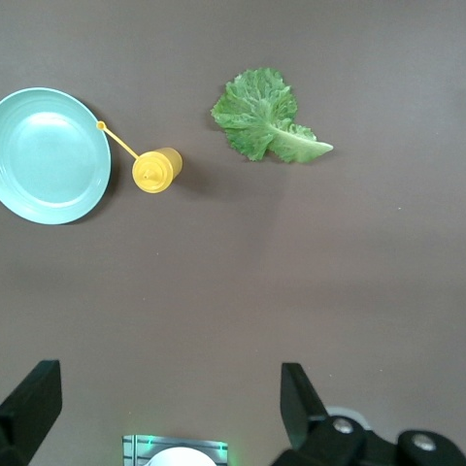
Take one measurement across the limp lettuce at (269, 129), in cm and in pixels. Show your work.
True size ~ 14.3 cm
Opposite edges: (233, 79), (292, 161)
Size in pixels = sqrt((292 - 233)**2 + (161 - 79)**2) = 101 px
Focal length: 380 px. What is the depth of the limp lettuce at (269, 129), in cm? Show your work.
Depth = focal length * true size / size in pixels = 380 * 14.3 / 101 = 53.8 cm
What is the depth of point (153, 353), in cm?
65.2
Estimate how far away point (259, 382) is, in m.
0.66
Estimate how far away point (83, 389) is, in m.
0.68
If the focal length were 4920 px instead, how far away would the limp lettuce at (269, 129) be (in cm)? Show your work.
Depth = focal length * true size / size in pixels = 4920 * 14.3 / 101 = 696.6 cm
